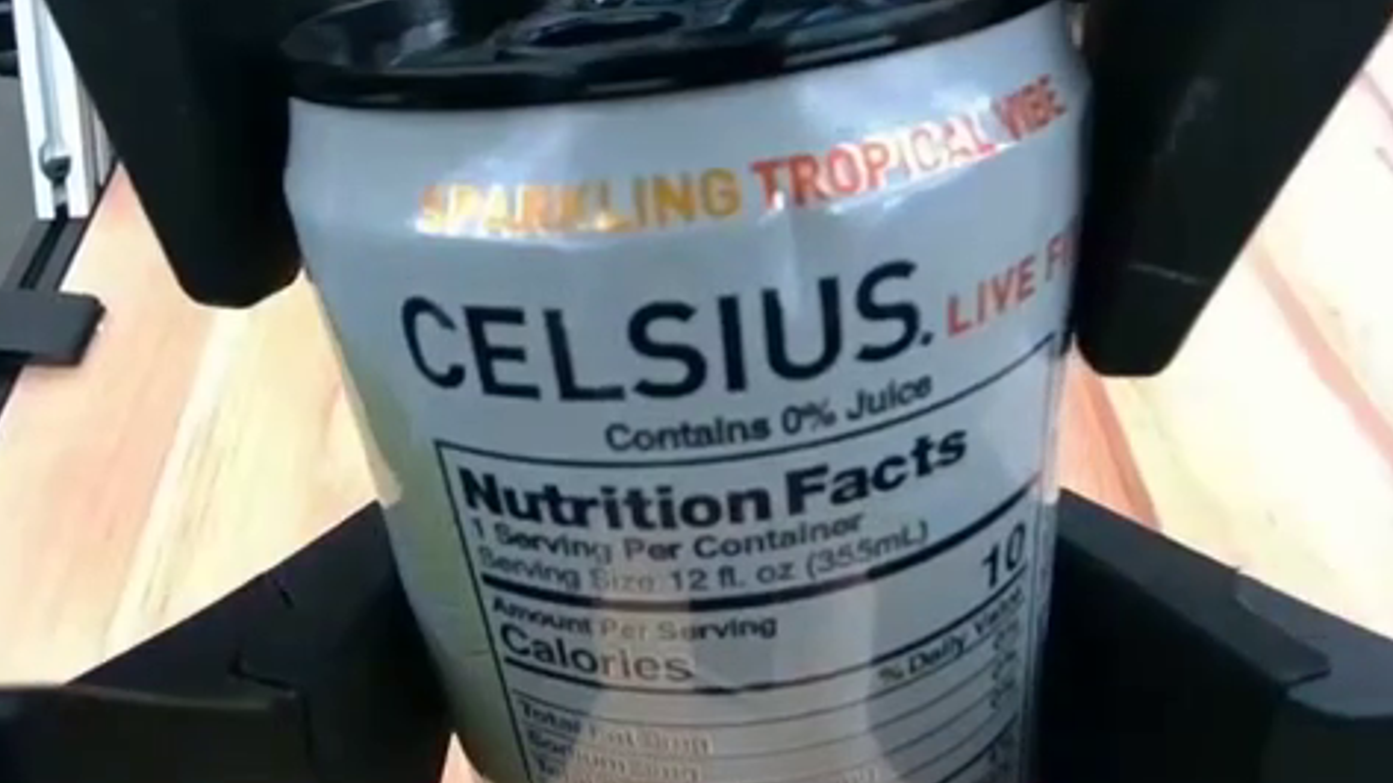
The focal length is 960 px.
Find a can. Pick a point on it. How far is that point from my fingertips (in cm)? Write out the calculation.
Where the fingertips would meet: at (731, 489), depth ≈ 10.9 cm
Can: at (684, 160), depth ≈ 4.7 cm
Ahead = object depth − fingertip depth = 4.7 − 10.9 = -6.2 cm
Right of the fingertips ≈ -0.8 cm
Down from the fingertips ≈ -2.7 cm
Total distance = √(ahead² + right² + down²) = √((-6.2)² + (-0.8)² + (-2.7)²) = 6.8 cm
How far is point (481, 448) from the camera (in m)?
0.056
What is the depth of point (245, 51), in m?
0.065
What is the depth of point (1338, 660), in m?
0.061
